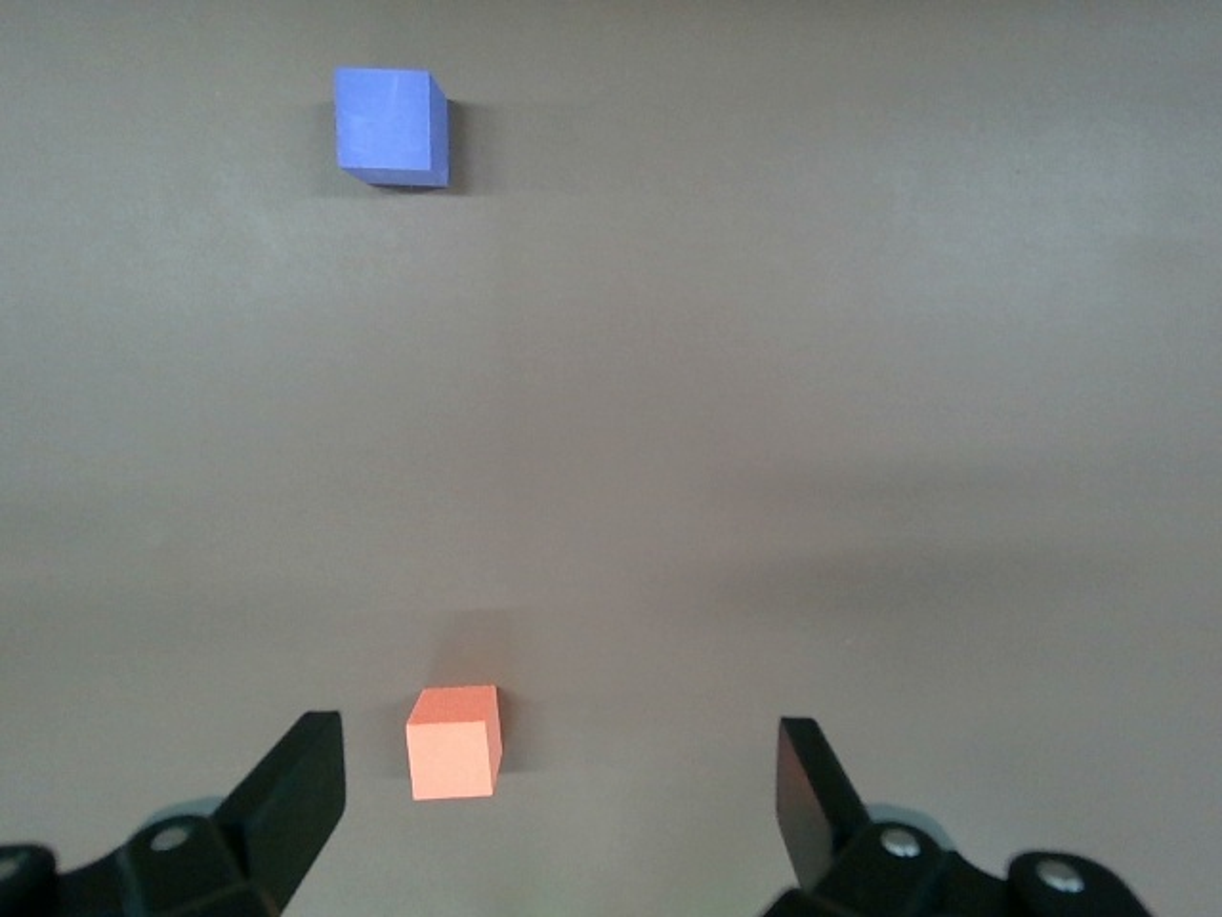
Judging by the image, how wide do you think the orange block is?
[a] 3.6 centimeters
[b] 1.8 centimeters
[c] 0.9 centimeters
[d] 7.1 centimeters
[d] 7.1 centimeters
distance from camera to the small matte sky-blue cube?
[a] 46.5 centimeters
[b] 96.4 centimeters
[a] 46.5 centimeters
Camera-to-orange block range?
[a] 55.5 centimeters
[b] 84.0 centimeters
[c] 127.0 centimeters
[a] 55.5 centimeters
